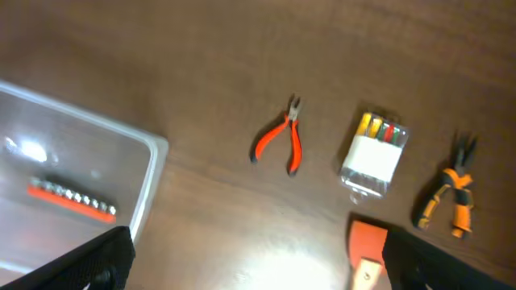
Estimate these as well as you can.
Prompt: Splitting the picture with one vertical line so the orange-and-black pliers at (x=289, y=119) and the orange scraper at (x=368, y=236) land on different sides, which side gets the orange-and-black pliers at (x=289, y=119): right or left?
(A) right
(B) left
Response: (B)

Prompt: From the camera's view, does putting your hand on the left side of the orange-and-black pliers at (x=289, y=119) and pushing move the orange-and-black pliers at (x=289, y=119) toward the orange scraper at (x=368, y=236)?
(A) yes
(B) no
Response: (A)

